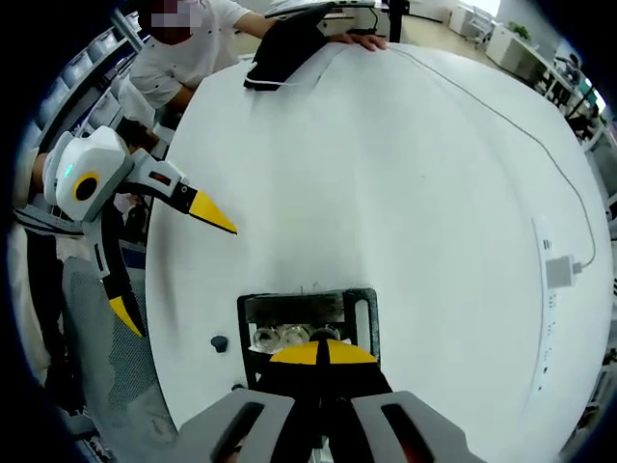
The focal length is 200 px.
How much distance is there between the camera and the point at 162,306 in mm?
213

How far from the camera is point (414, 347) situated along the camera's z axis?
16.6 cm

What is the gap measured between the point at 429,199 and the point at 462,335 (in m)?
0.150

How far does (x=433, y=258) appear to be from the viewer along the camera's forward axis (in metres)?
0.181

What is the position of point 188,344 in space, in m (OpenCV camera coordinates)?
(-0.165, 0.126, 0.196)

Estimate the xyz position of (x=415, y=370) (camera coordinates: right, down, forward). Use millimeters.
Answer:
(96, 126, 160)

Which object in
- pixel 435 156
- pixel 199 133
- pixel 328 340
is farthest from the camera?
pixel 199 133

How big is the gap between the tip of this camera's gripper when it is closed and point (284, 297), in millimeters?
46

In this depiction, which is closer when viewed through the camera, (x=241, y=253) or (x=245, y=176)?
(x=241, y=253)

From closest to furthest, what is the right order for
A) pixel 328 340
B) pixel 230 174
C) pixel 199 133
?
pixel 328 340 < pixel 230 174 < pixel 199 133

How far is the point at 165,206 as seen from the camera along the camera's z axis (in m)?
0.245

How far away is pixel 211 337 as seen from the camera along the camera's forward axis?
7.67 inches

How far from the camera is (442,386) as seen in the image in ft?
0.489

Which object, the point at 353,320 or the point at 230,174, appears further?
the point at 230,174

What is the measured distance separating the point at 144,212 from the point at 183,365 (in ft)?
4.576

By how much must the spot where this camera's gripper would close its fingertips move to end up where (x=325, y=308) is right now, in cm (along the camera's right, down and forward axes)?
(0.1, -1.5, 2.0)

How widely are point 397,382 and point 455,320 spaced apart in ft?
0.280

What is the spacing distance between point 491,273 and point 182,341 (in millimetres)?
380

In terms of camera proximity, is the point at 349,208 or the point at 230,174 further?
the point at 230,174

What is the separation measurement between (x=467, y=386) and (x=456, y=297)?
0.114 m

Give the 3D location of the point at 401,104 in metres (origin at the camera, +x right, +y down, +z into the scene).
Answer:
(0.118, -0.201, 0.226)

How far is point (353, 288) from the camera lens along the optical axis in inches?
7.24

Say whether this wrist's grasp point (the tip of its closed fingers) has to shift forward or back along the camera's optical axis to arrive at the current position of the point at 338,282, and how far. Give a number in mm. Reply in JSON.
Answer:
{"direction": "forward", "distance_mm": 64}

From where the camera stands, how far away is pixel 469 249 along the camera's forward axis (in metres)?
0.176

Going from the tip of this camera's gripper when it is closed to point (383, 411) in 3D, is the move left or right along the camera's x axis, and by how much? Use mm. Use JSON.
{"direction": "right", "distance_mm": 17}

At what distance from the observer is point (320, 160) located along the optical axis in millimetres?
220

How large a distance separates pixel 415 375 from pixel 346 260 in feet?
0.461
